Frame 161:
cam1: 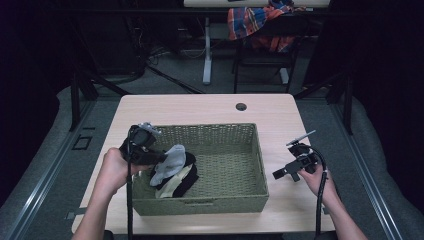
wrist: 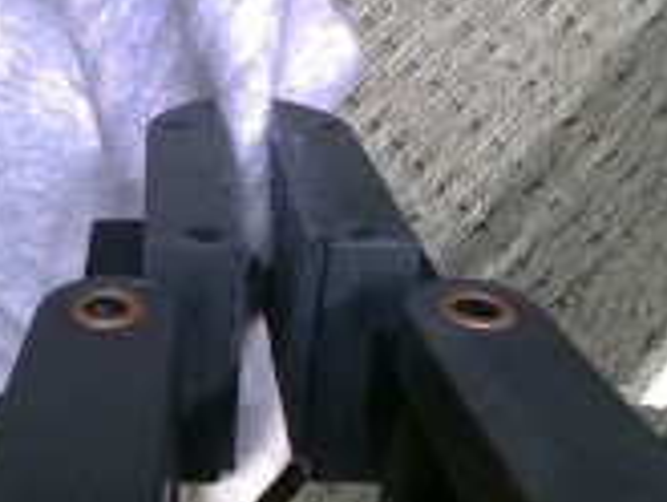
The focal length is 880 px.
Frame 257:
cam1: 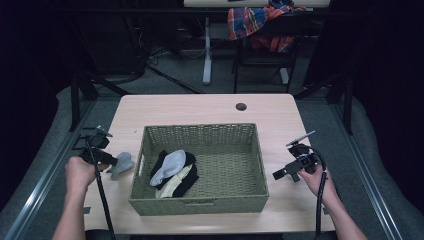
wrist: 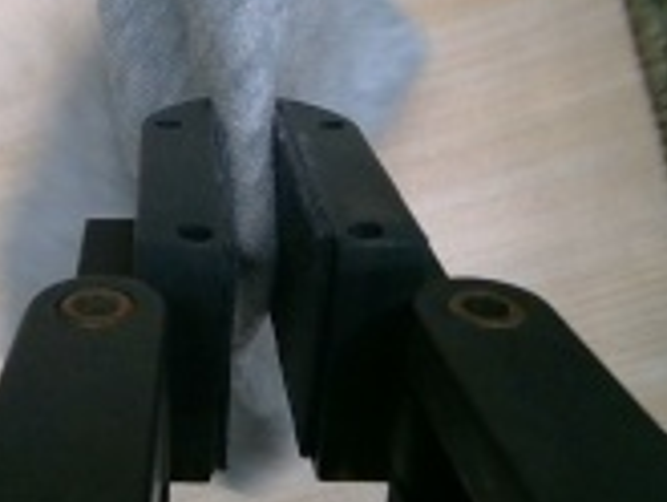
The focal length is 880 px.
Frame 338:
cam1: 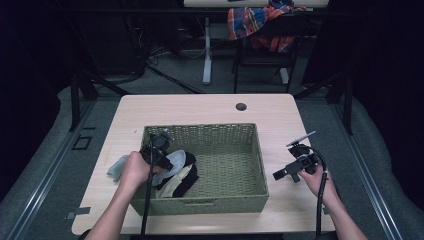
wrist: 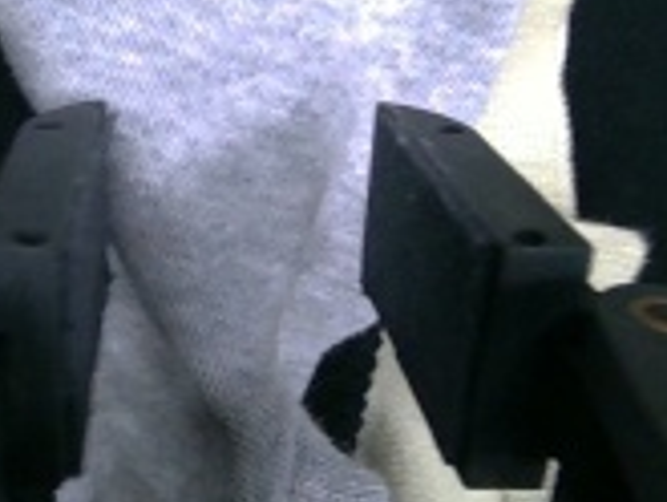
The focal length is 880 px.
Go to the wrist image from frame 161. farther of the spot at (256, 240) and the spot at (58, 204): spot at (58, 204)
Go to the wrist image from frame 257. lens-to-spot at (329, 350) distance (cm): 8.7
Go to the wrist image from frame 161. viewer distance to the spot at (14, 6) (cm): 22.0
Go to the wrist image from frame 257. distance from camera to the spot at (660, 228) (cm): 19.0
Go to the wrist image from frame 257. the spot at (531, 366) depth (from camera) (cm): 7.3
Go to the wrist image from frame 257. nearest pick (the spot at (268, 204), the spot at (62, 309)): spot at (62, 309)
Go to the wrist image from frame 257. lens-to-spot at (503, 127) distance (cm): 18.2
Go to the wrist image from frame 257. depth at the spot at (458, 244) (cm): 18.2
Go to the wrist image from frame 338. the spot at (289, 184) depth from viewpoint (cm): 10.3
